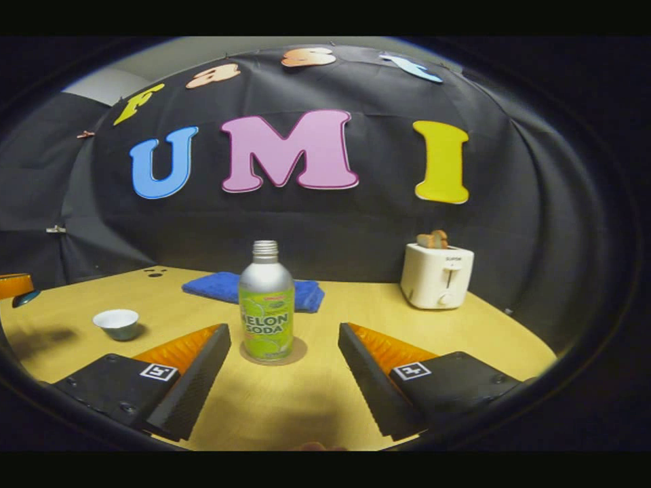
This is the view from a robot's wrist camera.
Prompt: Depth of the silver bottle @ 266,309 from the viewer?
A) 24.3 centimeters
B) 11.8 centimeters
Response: A

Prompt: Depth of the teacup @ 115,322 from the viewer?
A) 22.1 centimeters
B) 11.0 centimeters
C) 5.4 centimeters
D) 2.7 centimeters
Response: A

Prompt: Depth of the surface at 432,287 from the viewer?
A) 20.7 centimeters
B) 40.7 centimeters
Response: B

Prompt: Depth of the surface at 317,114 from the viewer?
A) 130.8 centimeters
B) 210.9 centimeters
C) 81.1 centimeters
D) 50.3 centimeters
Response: D

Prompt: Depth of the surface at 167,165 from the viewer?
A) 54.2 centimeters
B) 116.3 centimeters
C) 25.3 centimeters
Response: A

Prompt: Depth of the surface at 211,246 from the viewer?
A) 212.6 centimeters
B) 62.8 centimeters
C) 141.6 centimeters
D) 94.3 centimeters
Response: B

